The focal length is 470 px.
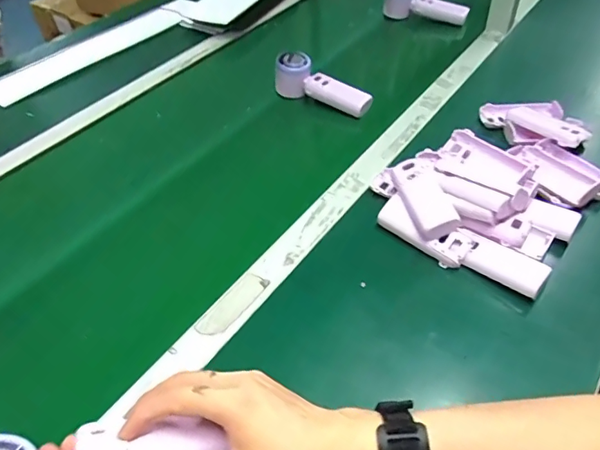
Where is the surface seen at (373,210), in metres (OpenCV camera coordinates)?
(0.090, -0.018, 0.581)

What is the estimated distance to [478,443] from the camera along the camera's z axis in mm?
339

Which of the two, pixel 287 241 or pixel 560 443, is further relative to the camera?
pixel 287 241

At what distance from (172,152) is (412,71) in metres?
0.620

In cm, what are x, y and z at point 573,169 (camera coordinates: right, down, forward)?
(33.6, -6.8, 58.0)

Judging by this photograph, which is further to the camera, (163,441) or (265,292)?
(265,292)

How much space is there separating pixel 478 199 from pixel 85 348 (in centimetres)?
71.5

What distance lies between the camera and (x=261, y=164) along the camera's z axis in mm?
751

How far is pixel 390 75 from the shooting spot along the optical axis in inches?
45.30

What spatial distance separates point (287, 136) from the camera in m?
0.736

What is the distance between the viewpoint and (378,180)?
604 mm

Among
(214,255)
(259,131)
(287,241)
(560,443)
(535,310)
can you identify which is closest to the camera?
(560,443)

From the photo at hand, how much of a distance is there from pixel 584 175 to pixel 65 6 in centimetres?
141.2

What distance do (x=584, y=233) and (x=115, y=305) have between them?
74.4cm

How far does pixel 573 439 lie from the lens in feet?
1.068

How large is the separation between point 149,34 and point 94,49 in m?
0.112

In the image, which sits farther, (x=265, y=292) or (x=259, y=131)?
(x=259, y=131)

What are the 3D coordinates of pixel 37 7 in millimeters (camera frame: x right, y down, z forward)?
(-789, -656, 1425)

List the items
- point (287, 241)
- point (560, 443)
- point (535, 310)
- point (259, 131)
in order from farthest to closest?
point (259, 131), point (287, 241), point (535, 310), point (560, 443)

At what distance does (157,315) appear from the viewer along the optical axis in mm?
874

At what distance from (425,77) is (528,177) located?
60.9cm

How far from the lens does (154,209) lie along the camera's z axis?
81.9 centimetres

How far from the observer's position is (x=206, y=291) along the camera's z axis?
871mm
